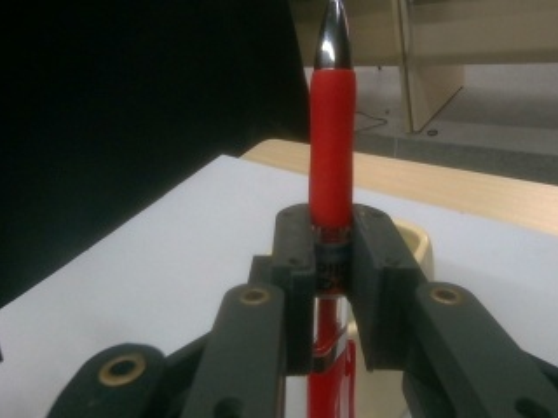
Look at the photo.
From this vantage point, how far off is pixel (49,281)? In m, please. about 0.477 m
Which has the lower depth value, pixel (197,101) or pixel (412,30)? pixel (197,101)
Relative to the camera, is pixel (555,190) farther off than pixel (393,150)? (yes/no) no
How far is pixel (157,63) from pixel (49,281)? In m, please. about 0.599 m
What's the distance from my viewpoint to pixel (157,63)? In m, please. about 0.895 m
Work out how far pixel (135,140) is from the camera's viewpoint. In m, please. about 0.883 m
